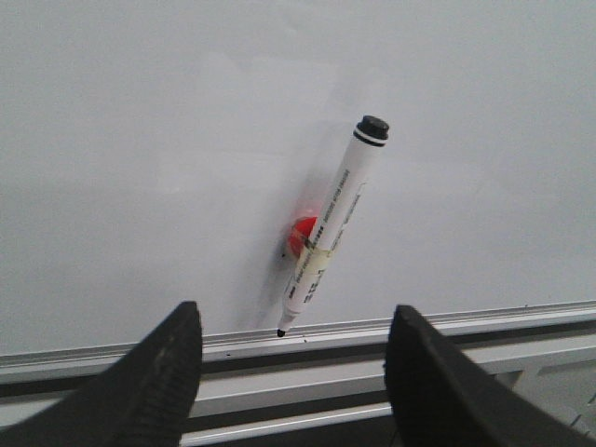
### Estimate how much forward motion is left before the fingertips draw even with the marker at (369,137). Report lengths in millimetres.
101

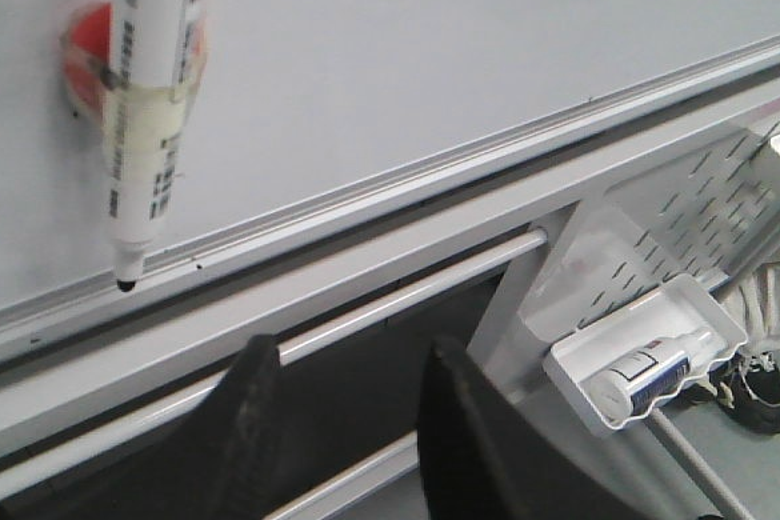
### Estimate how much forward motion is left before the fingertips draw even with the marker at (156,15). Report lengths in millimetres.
21

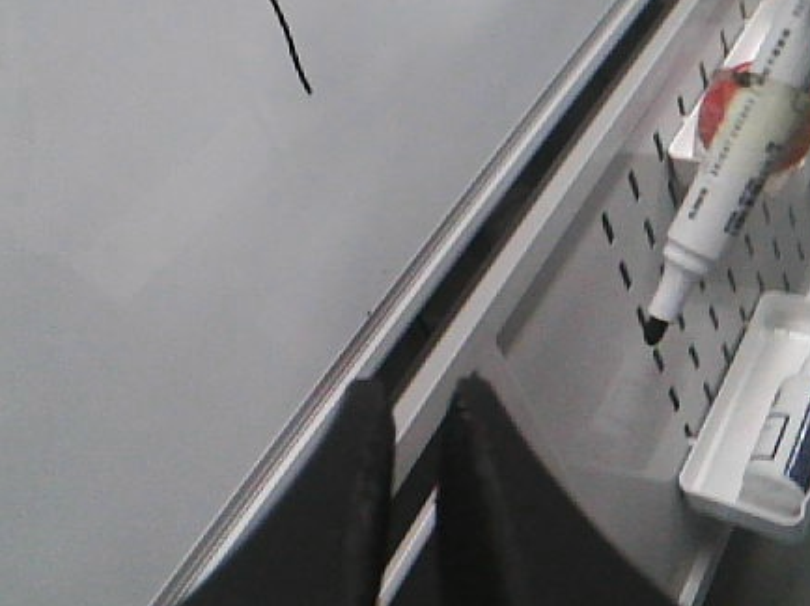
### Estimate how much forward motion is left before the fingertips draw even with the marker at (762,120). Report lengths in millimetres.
99

